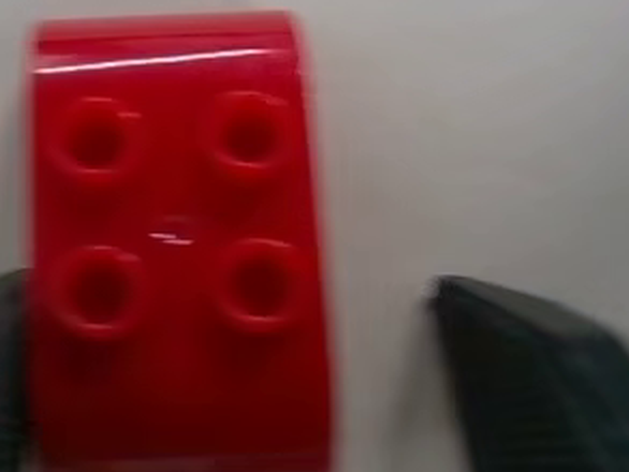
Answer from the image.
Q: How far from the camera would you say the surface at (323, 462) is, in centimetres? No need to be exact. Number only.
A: 9
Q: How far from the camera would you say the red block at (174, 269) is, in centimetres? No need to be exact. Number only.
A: 8
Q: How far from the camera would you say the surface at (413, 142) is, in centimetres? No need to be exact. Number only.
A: 11
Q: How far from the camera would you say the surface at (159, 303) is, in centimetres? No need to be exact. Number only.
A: 8
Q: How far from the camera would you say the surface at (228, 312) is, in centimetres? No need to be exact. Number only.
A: 8
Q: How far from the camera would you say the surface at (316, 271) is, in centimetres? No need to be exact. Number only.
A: 8
